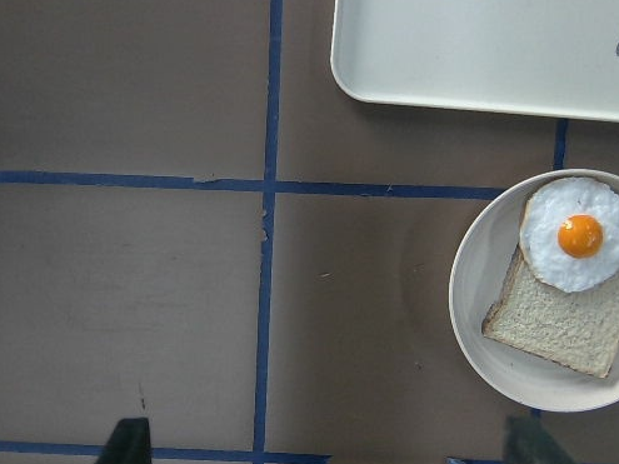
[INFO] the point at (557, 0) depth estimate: 480 mm.
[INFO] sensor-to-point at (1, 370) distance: 492 mm.
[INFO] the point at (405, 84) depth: 481 mm.
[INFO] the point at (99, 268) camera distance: 487 mm.
